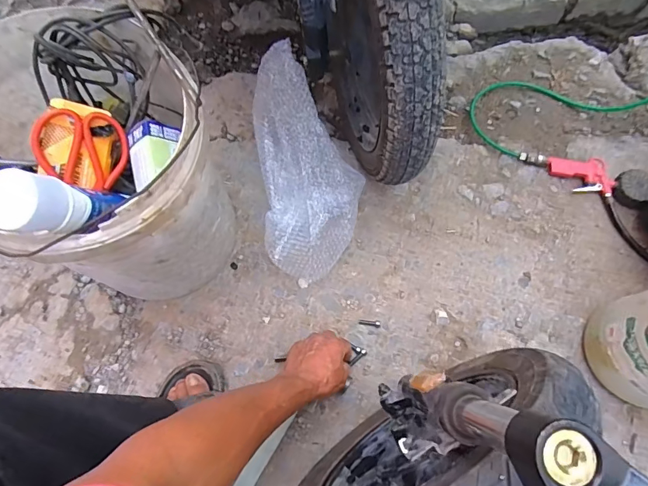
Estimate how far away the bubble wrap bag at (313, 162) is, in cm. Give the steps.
Edges: (287, 37), (310, 282)
True size ≈ 42.6 cm
Size in pixels = √((310 - 287)² + (282 - 37)²) = 246 px
Focal length ≈ 400 px
Distance from the camera = focal length · true size / size in pixels = 400 · 42.6 / 246 = 69.3 cm
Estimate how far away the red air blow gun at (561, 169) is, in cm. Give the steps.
Edges: (518, 159), (607, 174)
True size ≈ 17.9 cm
Size in pixels = √((607 - 518)² + (174 - 159)²) = 90 px
Distance from the camera = focal length · true size / size in pixels = 400 · 17.9 / 90 = 79.6 cm
